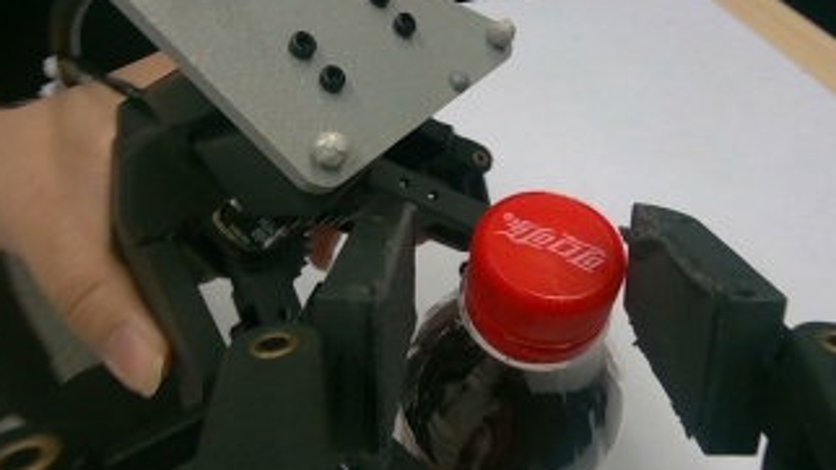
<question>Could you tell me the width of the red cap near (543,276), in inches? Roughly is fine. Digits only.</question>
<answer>1</answer>
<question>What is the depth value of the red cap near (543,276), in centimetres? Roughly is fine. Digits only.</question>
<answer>11</answer>
